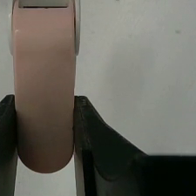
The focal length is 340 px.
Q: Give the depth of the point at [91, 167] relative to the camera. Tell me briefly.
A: That's 0.074m.
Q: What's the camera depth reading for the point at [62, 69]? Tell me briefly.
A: About 0.119m from the camera.
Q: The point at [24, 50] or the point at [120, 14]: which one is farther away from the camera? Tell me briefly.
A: the point at [120, 14]
